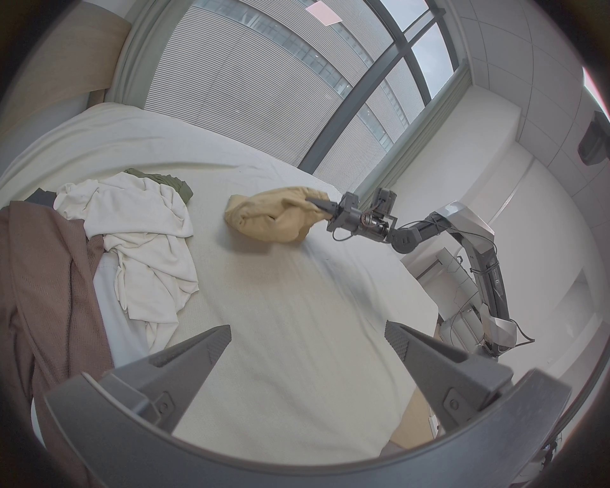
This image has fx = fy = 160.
Operator: The spot at pixel (264, 307) and the spot at pixel (400, 168): which one is nearer to the camera?
Robot: the spot at pixel (264, 307)
Operator: Report the depth value at the spot at pixel (234, 354). (Unit: centimeters)
Robot: 18.1 cm
Operator: How far apart, point to point, are the spot at pixel (400, 168) and the spot at pixel (188, 324)? (Unit: centimeters)
Robot: 223.3 cm
Operator: Now find how far the spot at pixel (310, 277) is from the spot at pixel (234, 354). (Unit: centimeters)
Robot: 24.2 cm
Operator: In this picture, how far from the camera is the spot at pixel (155, 247)? (Unit: centimeters)
Robot: 17.5 cm
Operator: What depth does the camera see the spot at pixel (310, 277) at? (Unit: centimeters)
Robot: 38.9 cm
Operator: What distance is there between the spot at pixel (155, 247) and the spot at pixel (395, 289)? (Unit: centimeters)
Robot: 77.5 cm
Operator: what's the gap in depth from the spot at pixel (188, 324) to the spot at pixel (395, 289)
(Unit: centimeters)
Robot: 46.4 cm
